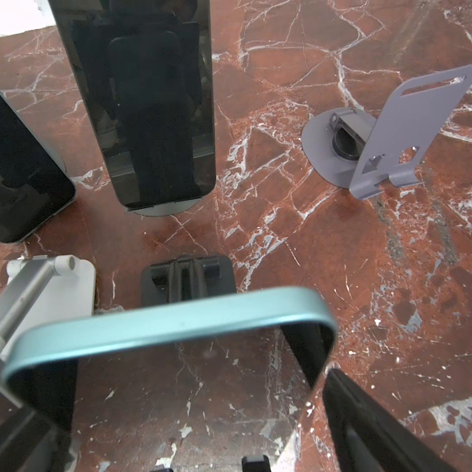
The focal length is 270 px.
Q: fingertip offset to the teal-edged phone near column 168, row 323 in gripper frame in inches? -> left 0.2 inches / up 2.0 inches / back 0.9 inches
